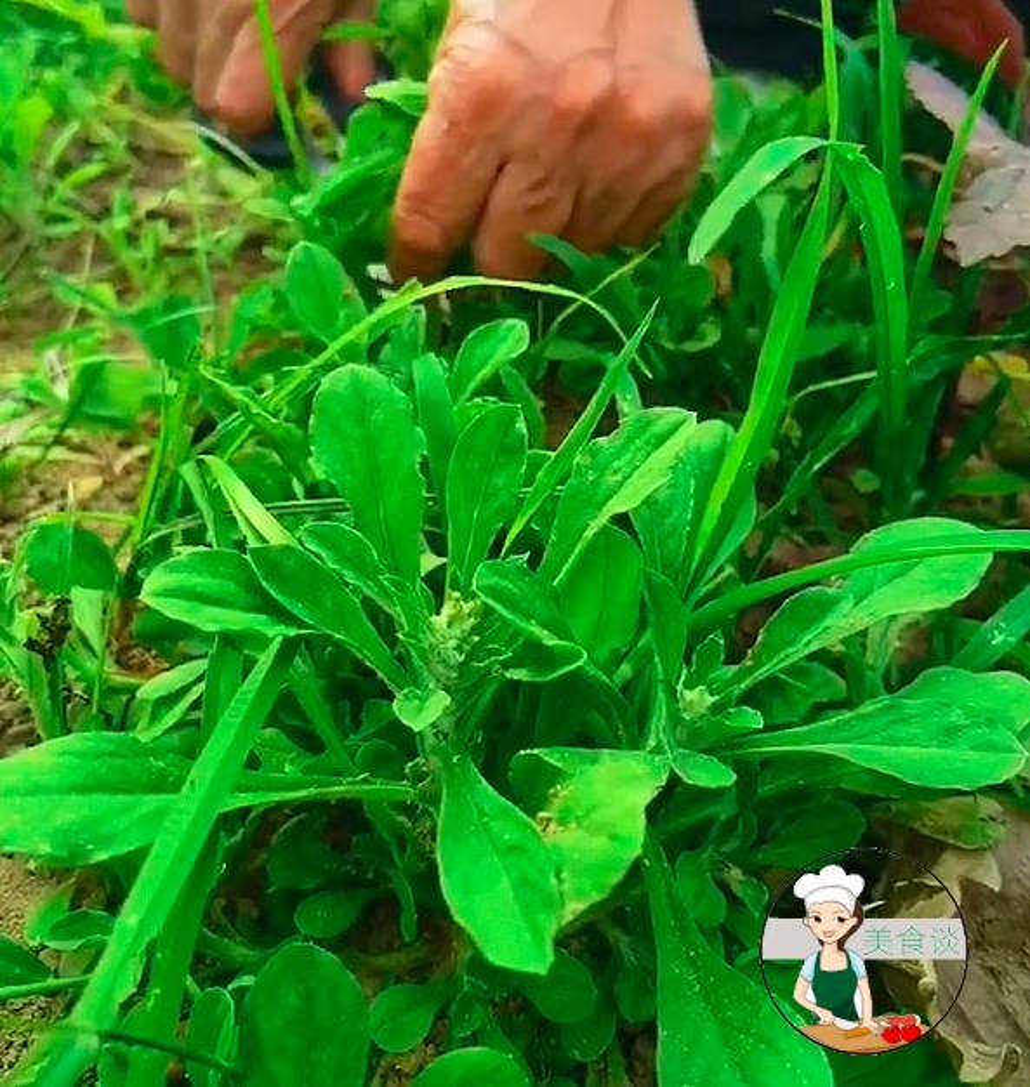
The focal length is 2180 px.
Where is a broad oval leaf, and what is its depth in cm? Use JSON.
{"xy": [865, 598], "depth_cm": 62.2}
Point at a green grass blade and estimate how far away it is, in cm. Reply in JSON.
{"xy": [766, 382], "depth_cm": 61.1}
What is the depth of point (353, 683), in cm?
66.1
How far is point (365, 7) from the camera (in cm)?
83.3
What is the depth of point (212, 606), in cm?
57.7
